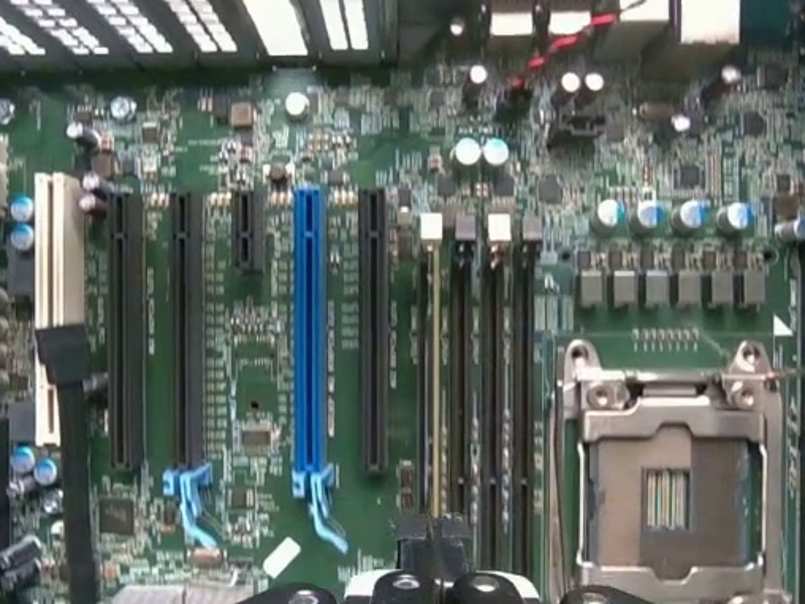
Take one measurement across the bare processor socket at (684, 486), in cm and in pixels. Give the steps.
Actual size ≈ 6.7 cm
Edge pixels: (580, 490), (782, 484)
Apparent size = √((782 - 580)² + (490 - 484)²) = 202 px
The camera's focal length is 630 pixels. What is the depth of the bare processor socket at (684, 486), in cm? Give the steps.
Distance from the camera = focal length × actual size / apparent size = 630 × 6.7 / 202 = 20.9 cm
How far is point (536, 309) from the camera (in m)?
0.207
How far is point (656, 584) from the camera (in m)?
0.201
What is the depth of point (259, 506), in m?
0.209
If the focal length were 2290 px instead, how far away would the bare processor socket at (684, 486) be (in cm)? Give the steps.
Distance from the camera = focal length × actual size / apparent size = 2290 × 6.7 / 202 = 76.0 cm
